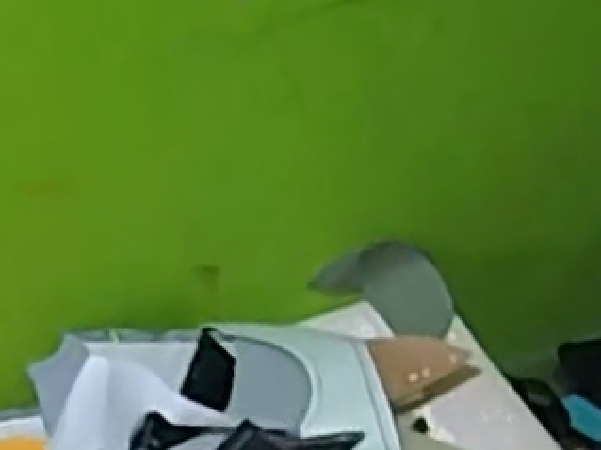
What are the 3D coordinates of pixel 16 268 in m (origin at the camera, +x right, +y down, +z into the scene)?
(-0.162, 0.025, 0.748)

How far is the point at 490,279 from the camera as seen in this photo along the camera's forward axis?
36.73 inches

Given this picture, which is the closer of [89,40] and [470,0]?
[89,40]

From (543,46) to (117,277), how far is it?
30.4 cm

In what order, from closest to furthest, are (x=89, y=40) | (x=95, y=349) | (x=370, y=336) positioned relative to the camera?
(x=89, y=40), (x=95, y=349), (x=370, y=336)

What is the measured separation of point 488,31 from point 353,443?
26.6 cm

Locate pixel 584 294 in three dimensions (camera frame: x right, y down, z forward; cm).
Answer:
(22.2, 5.4, 96.8)

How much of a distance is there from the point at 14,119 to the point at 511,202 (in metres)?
0.36

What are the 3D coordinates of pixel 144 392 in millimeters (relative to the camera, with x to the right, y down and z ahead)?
(-88, 95, 725)

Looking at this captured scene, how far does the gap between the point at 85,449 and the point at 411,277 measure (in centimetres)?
25.3

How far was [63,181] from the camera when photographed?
722 mm

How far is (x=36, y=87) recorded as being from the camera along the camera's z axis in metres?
0.68

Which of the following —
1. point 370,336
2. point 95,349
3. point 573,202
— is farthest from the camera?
point 573,202

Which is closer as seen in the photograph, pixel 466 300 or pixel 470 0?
pixel 470 0

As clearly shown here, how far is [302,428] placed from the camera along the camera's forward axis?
72.1 centimetres

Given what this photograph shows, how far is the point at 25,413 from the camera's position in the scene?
30.31 inches

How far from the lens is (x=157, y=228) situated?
0.75 meters

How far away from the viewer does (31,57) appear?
66.3 centimetres

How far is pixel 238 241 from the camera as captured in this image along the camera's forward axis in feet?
2.53

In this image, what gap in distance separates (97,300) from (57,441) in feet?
0.31

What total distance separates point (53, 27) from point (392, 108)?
0.716 feet

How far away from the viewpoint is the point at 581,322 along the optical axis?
98.5cm

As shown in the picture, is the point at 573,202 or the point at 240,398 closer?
the point at 240,398
